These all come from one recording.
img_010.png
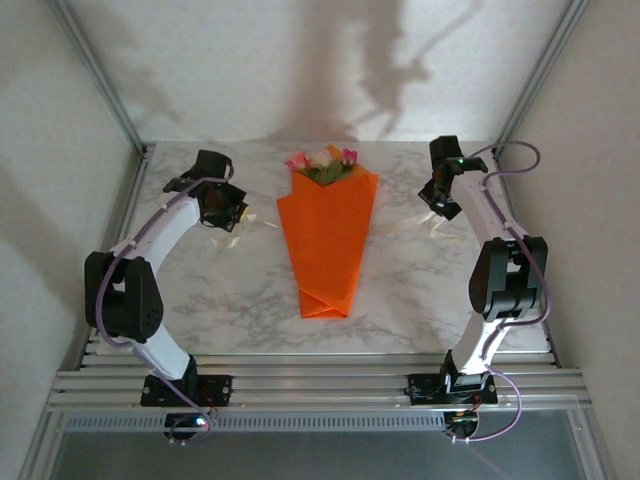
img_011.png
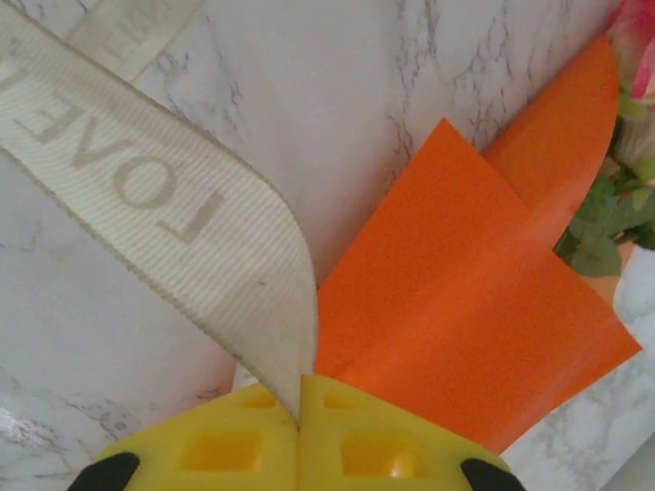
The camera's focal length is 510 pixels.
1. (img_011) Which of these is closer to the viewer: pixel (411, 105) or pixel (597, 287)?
Looks like pixel (411, 105).
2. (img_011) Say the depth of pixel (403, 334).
27.2 cm, roughly.
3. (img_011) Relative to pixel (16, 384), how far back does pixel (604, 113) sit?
About 8.1 cm.
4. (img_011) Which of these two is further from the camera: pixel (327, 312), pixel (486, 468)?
Pixel (327, 312), by depth.
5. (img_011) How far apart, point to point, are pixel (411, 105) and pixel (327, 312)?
Close to 10.8 cm.
